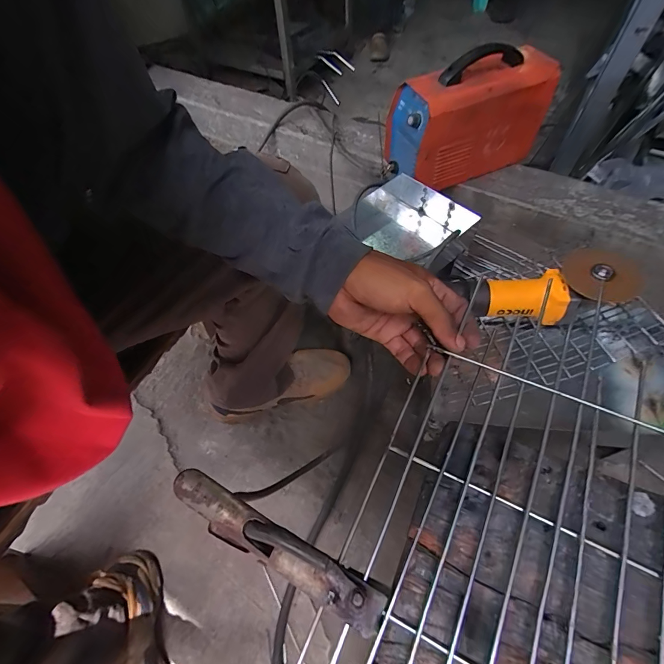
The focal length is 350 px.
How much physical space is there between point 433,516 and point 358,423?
42.3cm

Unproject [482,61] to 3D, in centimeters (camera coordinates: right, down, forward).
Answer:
(30.3, -54.5, 71.6)

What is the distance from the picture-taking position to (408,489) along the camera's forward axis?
60.1 centimetres

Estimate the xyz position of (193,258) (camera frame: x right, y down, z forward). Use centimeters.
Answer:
(-13.2, -7.0, 33.7)

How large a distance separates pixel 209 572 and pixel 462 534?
1.703 feet

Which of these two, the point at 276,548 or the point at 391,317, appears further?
the point at 391,317

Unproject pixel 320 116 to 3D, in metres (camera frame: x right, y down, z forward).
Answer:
(-0.032, -0.615, 1.015)

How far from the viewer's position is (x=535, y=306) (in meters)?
0.52

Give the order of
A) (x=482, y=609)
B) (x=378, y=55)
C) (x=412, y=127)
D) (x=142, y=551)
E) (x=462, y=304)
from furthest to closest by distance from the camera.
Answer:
1. (x=378, y=55)
2. (x=412, y=127)
3. (x=142, y=551)
4. (x=462, y=304)
5. (x=482, y=609)

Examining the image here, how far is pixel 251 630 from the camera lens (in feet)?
1.74

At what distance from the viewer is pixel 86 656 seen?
0.40m

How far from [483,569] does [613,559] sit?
0.268 ft

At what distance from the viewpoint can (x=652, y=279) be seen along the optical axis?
2.525 feet

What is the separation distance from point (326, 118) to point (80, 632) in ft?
3.82

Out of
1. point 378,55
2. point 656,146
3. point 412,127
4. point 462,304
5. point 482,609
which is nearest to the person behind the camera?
point 482,609

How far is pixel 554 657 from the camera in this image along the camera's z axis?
8.00 inches

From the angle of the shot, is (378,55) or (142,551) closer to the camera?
(142,551)

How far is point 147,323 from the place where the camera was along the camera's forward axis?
345 millimetres

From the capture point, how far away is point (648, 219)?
2.489ft

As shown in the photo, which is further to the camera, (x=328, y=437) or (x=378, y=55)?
(x=378, y=55)

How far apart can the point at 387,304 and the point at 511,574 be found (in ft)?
0.65

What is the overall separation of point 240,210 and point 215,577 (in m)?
0.59

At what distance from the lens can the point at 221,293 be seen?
1.182ft
